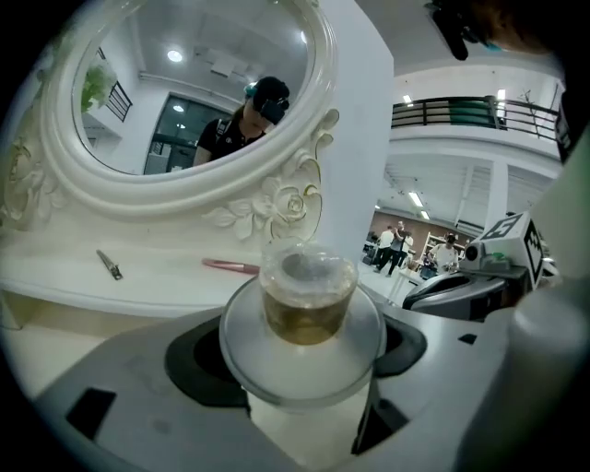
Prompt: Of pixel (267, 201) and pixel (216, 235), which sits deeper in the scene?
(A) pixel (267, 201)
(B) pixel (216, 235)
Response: (A) pixel (267, 201)

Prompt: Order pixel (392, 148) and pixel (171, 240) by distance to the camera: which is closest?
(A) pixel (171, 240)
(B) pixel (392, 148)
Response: (A) pixel (171, 240)

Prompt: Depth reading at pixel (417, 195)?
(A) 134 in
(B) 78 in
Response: (A) 134 in

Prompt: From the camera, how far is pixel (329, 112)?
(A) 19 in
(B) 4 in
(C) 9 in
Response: (C) 9 in

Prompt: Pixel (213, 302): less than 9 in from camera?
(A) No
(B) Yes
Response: (B) Yes

